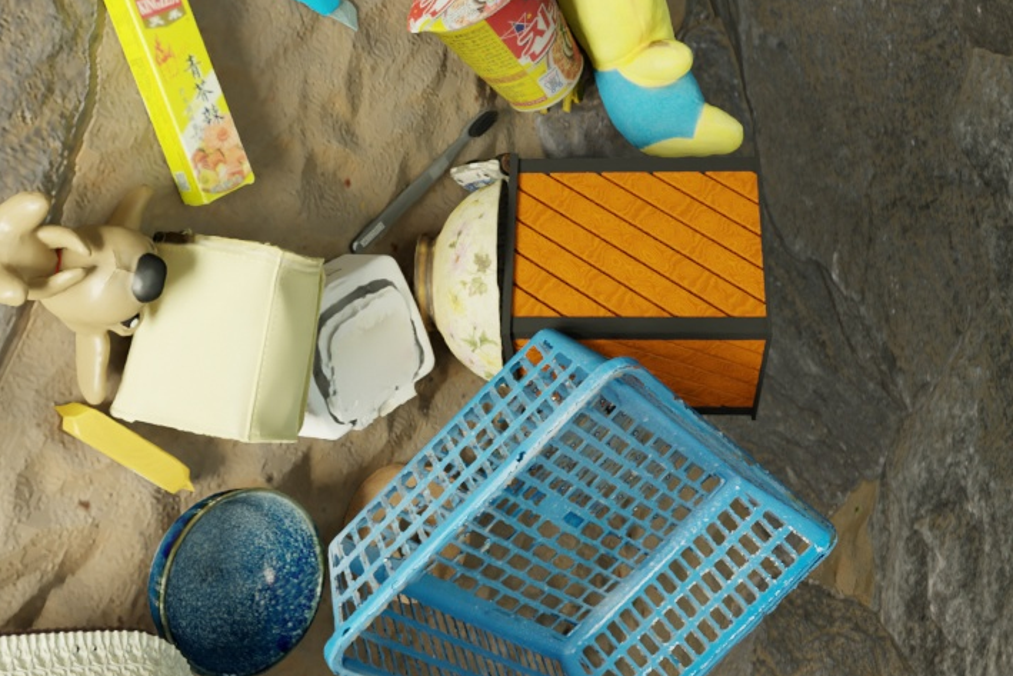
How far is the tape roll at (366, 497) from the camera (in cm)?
92.4
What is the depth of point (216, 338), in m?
0.74
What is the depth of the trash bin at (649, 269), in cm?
92.8
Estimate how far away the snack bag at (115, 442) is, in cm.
78.5
